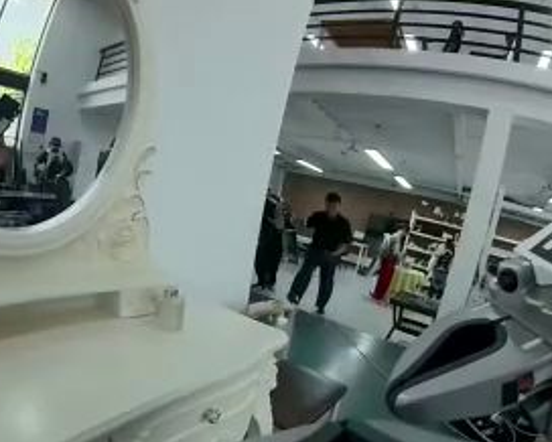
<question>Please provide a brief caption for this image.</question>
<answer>Ornate dressing table in a workspace</answer>
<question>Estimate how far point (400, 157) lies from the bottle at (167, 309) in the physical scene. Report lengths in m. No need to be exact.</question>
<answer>5.3 metres</answer>
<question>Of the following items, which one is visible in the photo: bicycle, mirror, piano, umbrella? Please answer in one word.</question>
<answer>Mirror</answer>
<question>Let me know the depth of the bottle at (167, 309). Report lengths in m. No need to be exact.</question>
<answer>0.7 metres</answer>
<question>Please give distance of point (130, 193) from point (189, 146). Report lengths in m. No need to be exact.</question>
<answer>0.3 metres</answer>
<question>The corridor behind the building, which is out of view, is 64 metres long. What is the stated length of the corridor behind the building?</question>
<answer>The corridor is stated to be 64 metres long.</answer>
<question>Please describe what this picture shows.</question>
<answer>The picture shows a cream-coloured dressing table with an ornate mirror in the foreground, while people stand in a bright, open indoor space with shelves and tables behind it.</answer>
